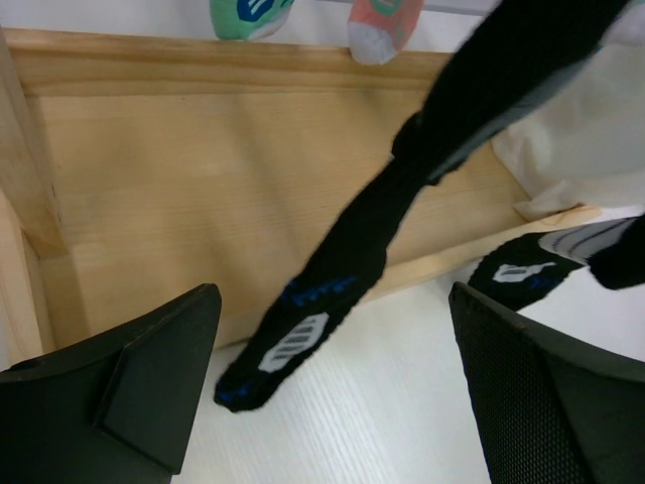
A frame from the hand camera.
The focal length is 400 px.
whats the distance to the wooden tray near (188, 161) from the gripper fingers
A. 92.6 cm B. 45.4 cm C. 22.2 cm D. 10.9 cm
C. 22.2 cm
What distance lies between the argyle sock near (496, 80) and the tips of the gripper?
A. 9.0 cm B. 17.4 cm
A. 9.0 cm
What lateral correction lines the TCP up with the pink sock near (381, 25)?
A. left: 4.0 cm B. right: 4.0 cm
B. right: 4.0 cm
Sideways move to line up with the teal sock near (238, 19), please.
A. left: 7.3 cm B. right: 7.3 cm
A. left: 7.3 cm
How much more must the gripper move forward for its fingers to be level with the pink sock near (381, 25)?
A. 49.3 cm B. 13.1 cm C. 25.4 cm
C. 25.4 cm
